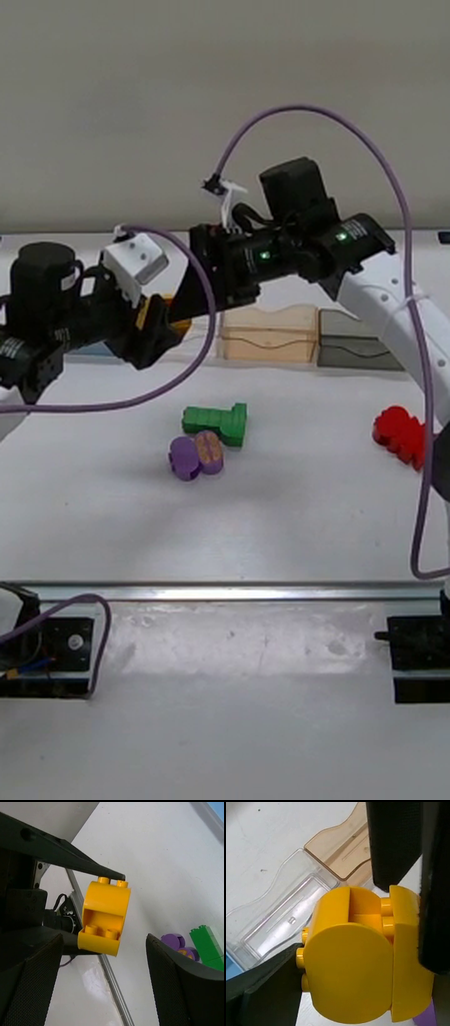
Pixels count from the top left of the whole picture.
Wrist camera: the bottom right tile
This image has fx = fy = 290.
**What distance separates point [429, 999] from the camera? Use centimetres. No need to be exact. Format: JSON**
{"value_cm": 13}

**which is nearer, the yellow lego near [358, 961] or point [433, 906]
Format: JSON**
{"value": "point [433, 906]"}

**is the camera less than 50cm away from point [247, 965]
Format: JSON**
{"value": true}

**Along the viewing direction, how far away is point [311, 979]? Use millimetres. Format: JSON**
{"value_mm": 131}

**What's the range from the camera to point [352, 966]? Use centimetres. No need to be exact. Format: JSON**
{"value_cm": 12}

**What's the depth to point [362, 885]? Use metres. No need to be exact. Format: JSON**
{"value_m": 0.44}

